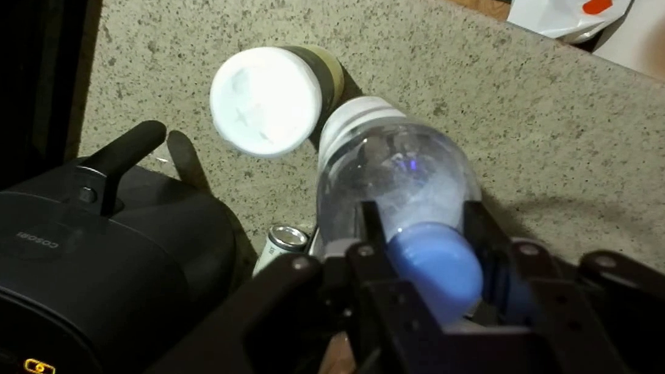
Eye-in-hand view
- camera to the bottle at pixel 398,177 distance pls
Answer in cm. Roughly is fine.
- Around 18 cm
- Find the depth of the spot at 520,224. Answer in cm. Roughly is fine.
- Around 57 cm
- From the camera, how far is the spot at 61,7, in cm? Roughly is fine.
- Around 52 cm
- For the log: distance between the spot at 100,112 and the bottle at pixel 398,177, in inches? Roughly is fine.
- Around 21 in
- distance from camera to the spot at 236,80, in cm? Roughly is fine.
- Around 34 cm
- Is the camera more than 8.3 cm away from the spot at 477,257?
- Yes
